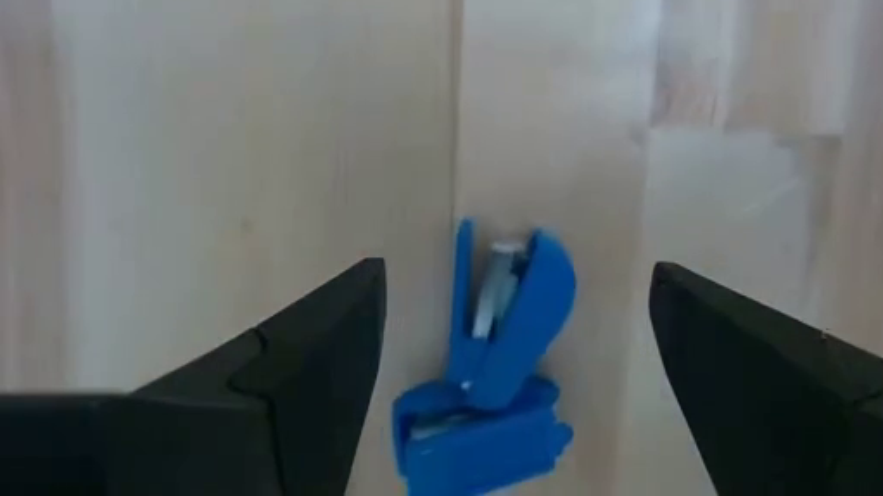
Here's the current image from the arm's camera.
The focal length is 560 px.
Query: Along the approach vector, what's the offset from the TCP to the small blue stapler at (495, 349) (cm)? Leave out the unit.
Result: 0.5
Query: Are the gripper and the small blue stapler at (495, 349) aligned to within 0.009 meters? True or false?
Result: false
